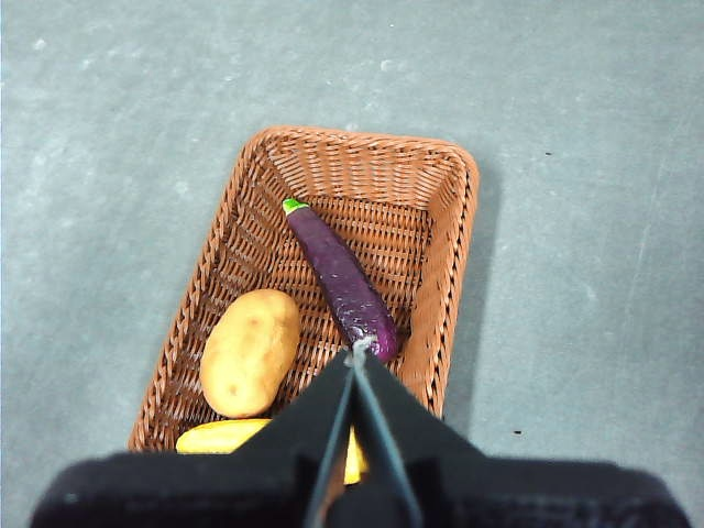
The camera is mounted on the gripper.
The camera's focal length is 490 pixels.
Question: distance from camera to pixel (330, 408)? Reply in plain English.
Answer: The camera is separated from pixel (330, 408) by 0.093 m.

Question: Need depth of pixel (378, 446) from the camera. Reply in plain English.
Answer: From the lens, pixel (378, 446) is about 0.090 m away.

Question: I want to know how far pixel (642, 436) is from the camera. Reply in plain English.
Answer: The camera sees pixel (642, 436) at a depth of 0.343 m.

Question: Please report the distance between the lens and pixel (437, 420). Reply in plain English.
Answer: Along the camera's viewing axis, pixel (437, 420) is 0.090 m out.

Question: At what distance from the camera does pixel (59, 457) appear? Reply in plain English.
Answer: Along the camera's viewing axis, pixel (59, 457) is 0.383 m out.

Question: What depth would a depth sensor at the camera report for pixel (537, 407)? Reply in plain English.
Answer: The camera's distance to pixel (537, 407) comes out to 0.359 m.

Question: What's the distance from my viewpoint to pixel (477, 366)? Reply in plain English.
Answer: The camera is separated from pixel (477, 366) by 0.376 m.

